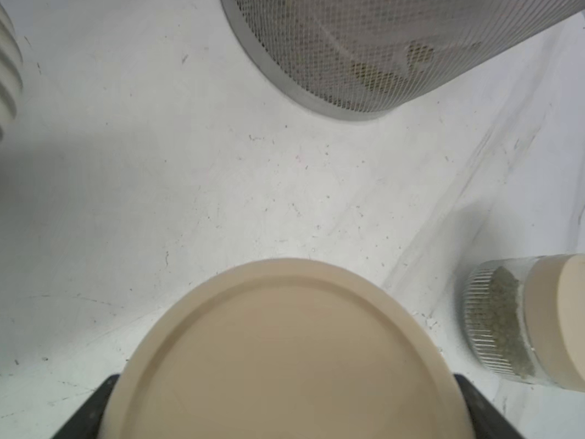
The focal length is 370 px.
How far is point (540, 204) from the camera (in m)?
0.366
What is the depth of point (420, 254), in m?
0.280
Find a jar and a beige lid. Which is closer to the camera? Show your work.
Jar: pixel (545, 314), depth ≈ 22.6 cm
Beige lid: pixel (288, 401), depth ≈ 8.3 cm
Comparison: 8.3 < 22.6
Closer: beige lid
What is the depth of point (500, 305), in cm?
25.3
